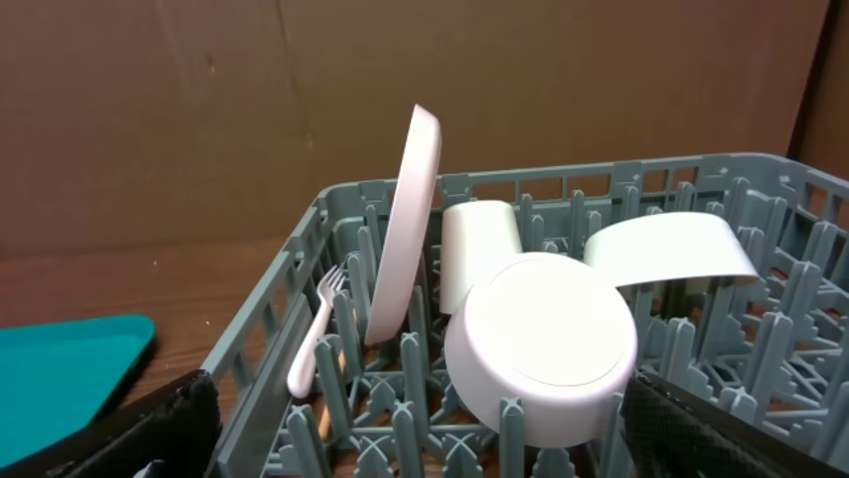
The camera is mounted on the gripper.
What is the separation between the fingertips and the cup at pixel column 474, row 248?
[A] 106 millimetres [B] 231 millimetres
B
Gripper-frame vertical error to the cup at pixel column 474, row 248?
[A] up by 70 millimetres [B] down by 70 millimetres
B
